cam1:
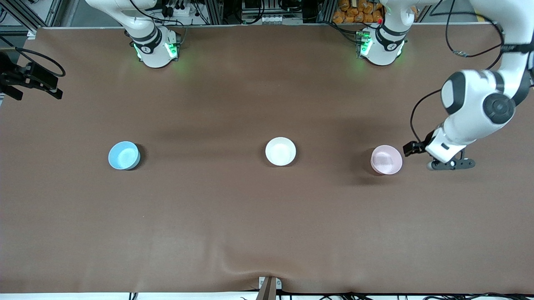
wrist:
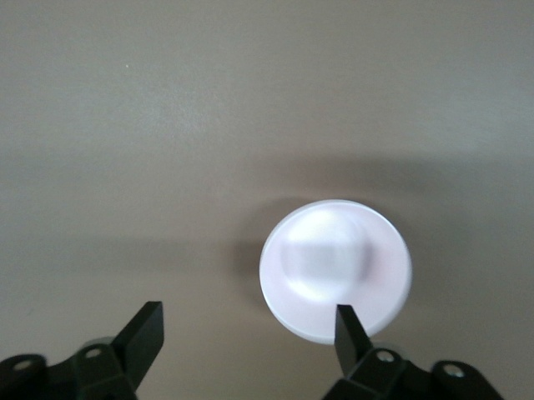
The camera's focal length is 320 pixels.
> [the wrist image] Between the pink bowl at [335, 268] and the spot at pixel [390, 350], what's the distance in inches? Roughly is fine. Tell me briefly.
Around 7 in, point to point.
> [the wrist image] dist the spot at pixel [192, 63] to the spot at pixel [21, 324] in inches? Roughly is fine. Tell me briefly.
About 12 in, straight-line.
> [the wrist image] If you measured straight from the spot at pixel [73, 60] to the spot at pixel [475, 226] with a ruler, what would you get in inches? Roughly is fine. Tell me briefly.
Around 15 in.
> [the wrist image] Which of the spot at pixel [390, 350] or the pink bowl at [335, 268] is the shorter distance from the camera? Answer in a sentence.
The spot at pixel [390, 350] is the nearer one.
